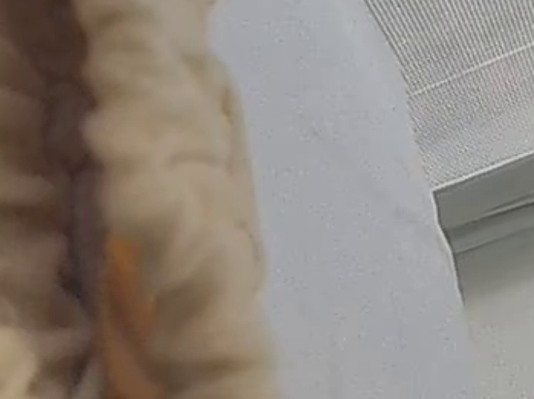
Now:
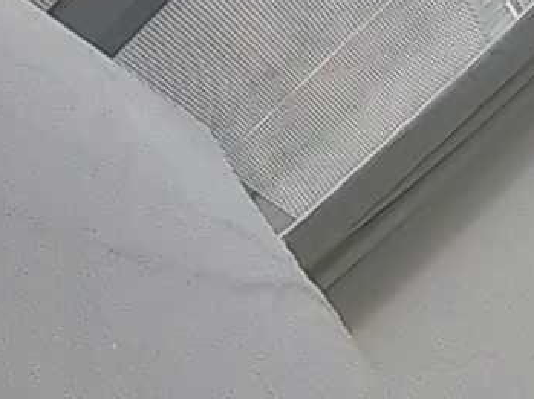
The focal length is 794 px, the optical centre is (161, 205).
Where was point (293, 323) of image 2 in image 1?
[425, 267]
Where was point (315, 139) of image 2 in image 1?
[473, 122]
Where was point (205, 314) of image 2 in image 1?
[356, 224]
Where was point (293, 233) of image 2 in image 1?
[435, 193]
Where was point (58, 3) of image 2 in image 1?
out of view
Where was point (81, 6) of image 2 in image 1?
out of view
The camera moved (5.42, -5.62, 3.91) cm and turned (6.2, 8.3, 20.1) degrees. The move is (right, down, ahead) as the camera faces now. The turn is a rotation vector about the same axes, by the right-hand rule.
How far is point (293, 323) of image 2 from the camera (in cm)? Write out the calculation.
Match in image 1: (425, 267)
Lens distortion: too large to triangulate
Estimated depth ≈ 111.6 cm
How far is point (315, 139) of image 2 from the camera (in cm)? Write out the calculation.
Match in image 1: (473, 122)
Lens distortion: too large to triangulate
Estimated depth ≈ 203.9 cm
